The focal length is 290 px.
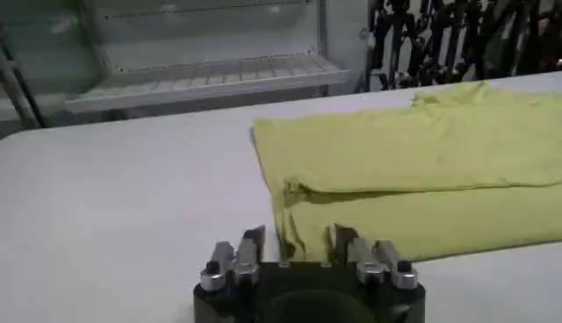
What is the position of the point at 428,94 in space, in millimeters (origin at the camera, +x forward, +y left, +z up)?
(497, -254, 122)

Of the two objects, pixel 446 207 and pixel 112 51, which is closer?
pixel 446 207

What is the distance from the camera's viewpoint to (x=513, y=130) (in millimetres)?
368

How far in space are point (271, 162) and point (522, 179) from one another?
24.8 centimetres

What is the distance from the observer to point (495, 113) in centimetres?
42.0

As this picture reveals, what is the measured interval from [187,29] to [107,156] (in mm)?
952

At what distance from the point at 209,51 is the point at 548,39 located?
4.368 ft

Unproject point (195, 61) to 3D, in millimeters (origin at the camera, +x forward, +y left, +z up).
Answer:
(1219, 365, 439)

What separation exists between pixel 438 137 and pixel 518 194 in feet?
0.412

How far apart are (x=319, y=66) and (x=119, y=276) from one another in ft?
3.354

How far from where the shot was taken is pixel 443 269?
194 mm

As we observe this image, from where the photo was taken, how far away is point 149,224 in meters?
0.255

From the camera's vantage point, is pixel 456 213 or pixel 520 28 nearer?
pixel 456 213

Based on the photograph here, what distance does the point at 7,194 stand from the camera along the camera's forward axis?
313mm

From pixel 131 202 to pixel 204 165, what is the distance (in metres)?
0.088

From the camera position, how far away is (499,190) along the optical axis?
10.36 inches

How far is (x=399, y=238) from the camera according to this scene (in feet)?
0.720

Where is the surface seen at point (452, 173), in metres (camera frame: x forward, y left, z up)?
(0.290, -0.172, -0.008)

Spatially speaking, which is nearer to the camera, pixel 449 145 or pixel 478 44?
pixel 449 145

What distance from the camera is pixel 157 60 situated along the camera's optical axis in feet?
3.910

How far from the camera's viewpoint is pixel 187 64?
3.978ft

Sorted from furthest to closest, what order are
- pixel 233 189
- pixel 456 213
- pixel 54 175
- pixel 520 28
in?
pixel 520 28, pixel 54 175, pixel 233 189, pixel 456 213

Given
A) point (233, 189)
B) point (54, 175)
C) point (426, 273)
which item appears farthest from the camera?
point (54, 175)
